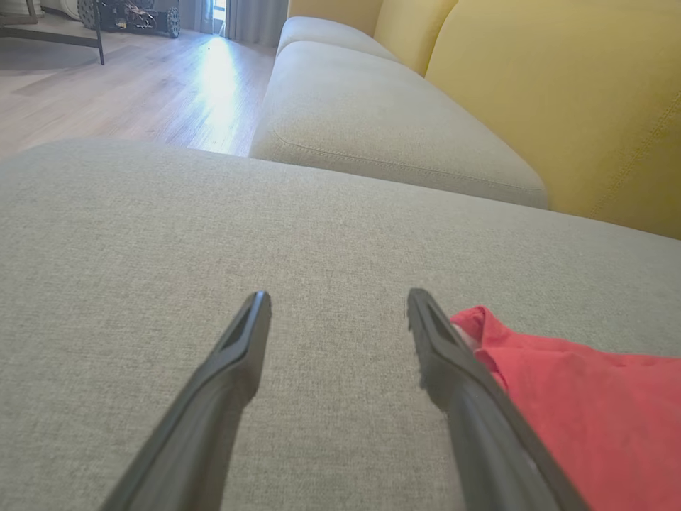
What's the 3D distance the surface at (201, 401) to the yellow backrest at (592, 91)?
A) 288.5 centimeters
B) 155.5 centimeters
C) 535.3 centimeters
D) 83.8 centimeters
D

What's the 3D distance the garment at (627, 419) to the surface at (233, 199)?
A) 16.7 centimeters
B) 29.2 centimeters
B

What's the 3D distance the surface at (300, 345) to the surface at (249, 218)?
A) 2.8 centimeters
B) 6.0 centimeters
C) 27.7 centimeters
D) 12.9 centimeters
D

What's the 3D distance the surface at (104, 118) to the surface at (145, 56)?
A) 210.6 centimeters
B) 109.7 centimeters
B

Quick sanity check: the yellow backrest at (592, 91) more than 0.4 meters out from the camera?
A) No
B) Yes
B

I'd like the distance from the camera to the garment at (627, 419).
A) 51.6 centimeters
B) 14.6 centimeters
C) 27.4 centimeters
B

